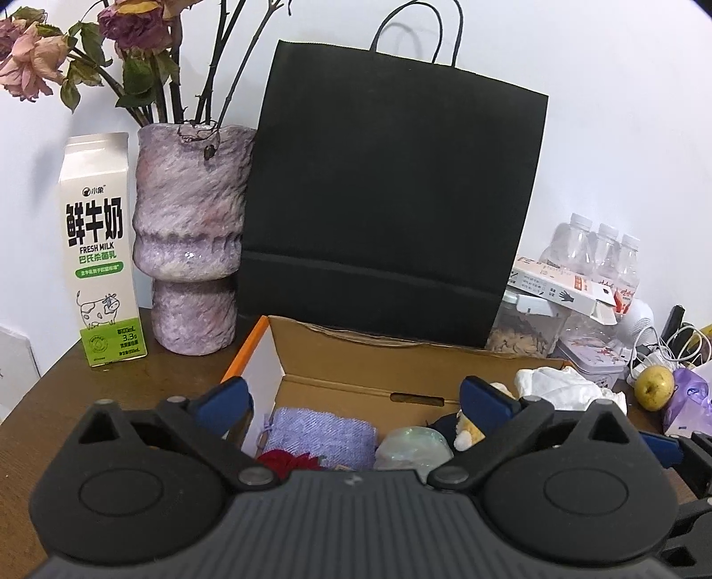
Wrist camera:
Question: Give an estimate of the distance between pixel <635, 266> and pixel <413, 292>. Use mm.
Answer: About 395 millimetres.

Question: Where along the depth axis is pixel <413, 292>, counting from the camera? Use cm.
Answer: It's about 30.3 centimetres away.

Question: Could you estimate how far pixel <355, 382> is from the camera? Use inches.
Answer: 12.7 inches.

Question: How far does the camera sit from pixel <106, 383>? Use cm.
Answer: Roughly 25.4 centimetres from the viewpoint.

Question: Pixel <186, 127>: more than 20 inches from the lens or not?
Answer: no

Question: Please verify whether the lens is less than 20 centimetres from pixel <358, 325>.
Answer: no

